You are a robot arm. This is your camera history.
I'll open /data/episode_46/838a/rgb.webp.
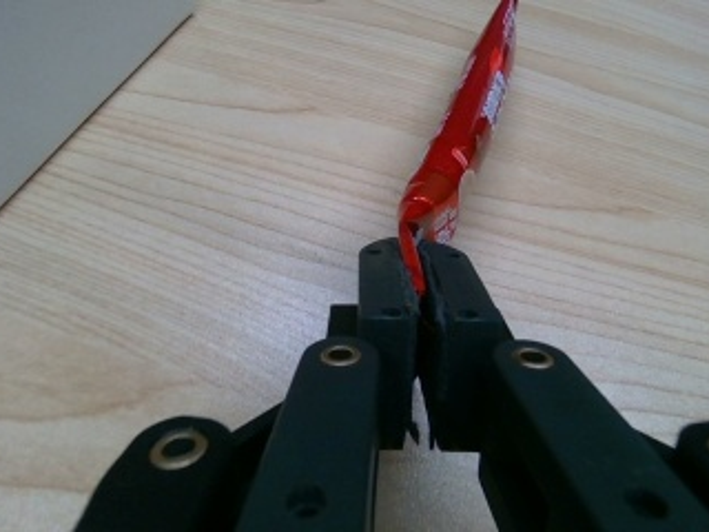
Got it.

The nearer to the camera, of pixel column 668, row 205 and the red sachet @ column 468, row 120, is the red sachet @ column 468, row 120.
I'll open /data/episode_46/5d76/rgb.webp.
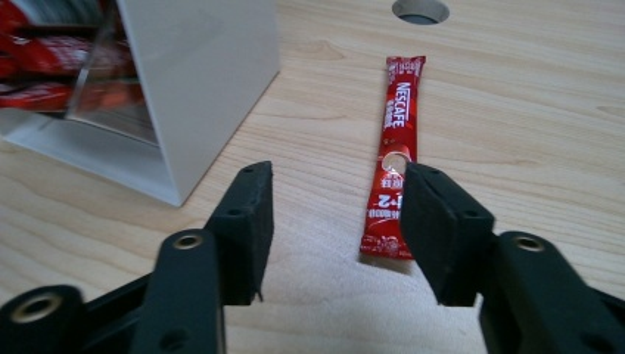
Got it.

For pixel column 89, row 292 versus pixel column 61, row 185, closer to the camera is pixel column 89, row 292.
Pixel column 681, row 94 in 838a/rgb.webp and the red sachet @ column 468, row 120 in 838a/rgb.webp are 11.9 cm apart.
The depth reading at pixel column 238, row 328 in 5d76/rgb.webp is 13.6 cm.
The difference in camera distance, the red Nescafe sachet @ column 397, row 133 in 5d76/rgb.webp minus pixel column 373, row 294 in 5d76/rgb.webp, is 4.4 cm.
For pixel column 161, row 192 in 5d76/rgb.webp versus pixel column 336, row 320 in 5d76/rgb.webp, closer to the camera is pixel column 336, row 320 in 5d76/rgb.webp.
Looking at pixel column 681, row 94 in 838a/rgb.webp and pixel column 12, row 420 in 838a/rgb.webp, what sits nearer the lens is pixel column 12, row 420 in 838a/rgb.webp.
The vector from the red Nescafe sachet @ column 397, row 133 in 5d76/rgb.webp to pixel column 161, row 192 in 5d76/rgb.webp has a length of 13.7 cm.
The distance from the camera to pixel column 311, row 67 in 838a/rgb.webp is 17.1 cm.
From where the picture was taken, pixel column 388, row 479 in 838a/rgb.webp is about 10.4 cm away.
